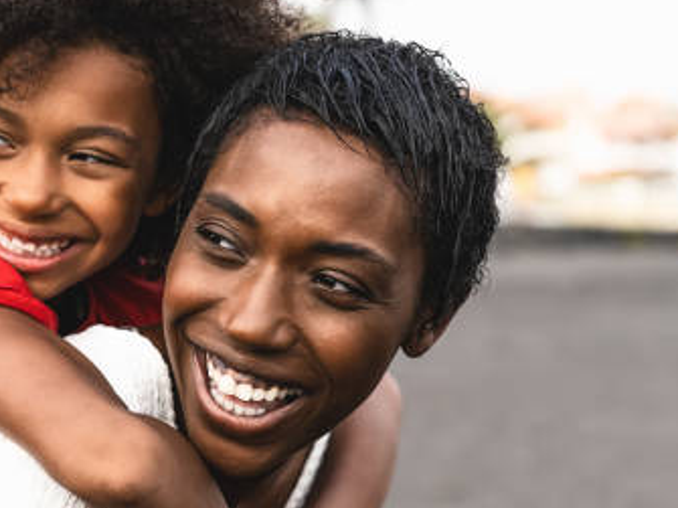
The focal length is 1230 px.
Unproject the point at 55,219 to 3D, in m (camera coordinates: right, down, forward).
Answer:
(-0.53, -0.06, 2.27)

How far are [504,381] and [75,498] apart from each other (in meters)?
11.3

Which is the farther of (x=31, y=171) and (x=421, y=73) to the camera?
(x=31, y=171)

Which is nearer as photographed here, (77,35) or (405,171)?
(405,171)

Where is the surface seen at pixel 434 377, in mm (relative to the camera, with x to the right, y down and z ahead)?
(985, 1281, 12760)

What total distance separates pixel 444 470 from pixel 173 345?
275 inches

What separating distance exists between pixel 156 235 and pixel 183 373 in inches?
30.5

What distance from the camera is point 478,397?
455 inches

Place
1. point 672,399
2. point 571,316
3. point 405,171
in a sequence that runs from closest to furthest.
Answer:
point 405,171
point 672,399
point 571,316

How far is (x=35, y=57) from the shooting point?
225cm

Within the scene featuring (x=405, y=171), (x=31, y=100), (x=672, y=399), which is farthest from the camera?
(x=672, y=399)

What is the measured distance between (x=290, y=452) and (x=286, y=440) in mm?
50

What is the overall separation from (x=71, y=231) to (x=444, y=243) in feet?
2.58

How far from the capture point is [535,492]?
312 inches

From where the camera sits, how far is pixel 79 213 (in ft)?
7.53

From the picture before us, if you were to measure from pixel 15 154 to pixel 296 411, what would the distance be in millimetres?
874

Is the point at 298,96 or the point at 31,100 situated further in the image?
the point at 31,100

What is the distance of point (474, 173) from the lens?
1.88 metres

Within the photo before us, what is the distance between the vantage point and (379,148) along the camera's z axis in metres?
1.77

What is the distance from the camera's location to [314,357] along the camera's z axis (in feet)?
5.62

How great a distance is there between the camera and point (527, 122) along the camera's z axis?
54255 millimetres

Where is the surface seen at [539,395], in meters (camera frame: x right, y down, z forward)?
(1.88, 1.33, 11.58)

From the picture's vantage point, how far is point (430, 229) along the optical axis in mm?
1822
